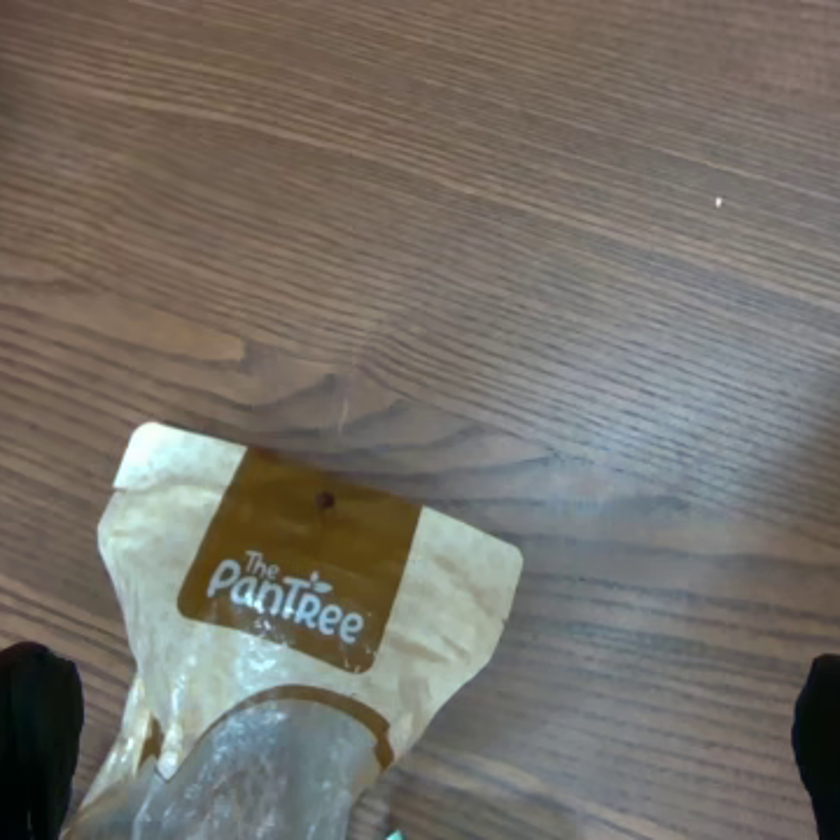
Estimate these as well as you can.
### How far from the tips of my gripper is the packet?
Approx. 163 mm

